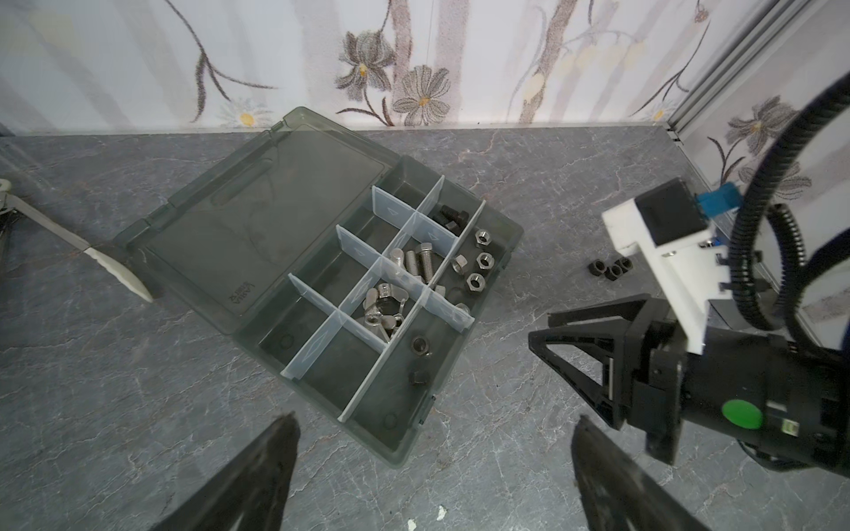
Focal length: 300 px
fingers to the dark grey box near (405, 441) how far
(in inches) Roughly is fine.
~9 in.
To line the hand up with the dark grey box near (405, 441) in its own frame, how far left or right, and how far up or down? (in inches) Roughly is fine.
1 in to the left and 7 in down.
